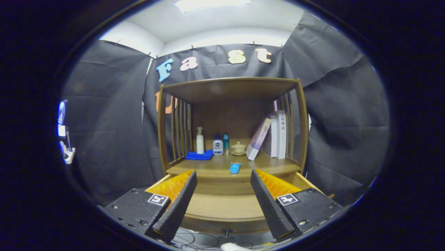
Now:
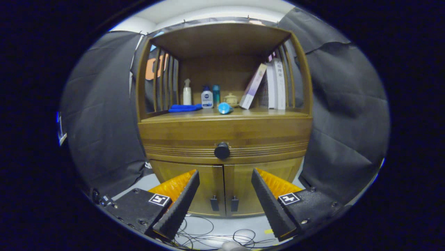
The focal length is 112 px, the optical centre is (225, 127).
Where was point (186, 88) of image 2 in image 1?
[199, 135]
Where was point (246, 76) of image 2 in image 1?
[253, 124]
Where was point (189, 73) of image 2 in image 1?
[201, 118]
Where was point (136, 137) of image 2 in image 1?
[146, 165]
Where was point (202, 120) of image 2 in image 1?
[217, 178]
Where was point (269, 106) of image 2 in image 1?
[272, 155]
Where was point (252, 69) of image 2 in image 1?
[258, 119]
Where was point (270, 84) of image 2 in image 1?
[274, 136]
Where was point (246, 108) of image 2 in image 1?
[251, 159]
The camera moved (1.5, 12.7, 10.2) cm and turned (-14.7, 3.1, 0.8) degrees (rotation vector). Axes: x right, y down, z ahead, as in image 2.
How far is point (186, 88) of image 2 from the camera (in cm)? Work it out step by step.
Same point in image 1: (199, 135)
Lens distortion: too large to triangulate
Estimated depth ≈ 54.2 cm
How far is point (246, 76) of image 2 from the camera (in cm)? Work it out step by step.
Same point in image 1: (253, 124)
Lens distortion: too large to triangulate
Estimated depth ≈ 56.0 cm
